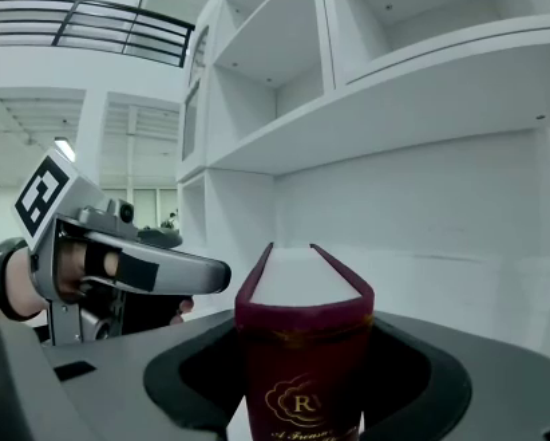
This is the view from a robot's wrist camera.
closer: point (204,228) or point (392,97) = Point (392,97)
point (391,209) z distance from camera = 39.4cm
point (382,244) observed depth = 41.8cm
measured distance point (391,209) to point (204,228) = 67.0cm
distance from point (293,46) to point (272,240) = 58.2cm
